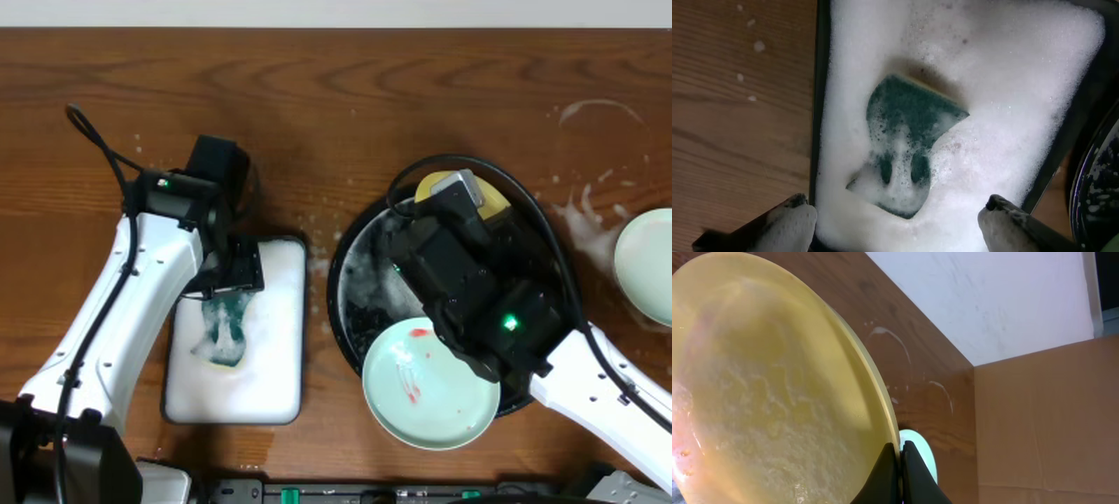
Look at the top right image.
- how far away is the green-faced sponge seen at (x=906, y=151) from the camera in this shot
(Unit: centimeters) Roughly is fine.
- Around 19 cm.
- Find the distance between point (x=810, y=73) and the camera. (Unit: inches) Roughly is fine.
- It's about 8 in away.
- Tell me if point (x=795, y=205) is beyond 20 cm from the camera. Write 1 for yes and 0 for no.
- 0
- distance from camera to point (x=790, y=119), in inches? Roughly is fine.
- Roughly 9 in.
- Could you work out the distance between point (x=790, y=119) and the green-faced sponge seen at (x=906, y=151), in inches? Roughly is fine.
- About 5 in, straight-line.
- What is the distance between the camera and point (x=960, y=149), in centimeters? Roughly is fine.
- Roughly 19 cm from the viewpoint.
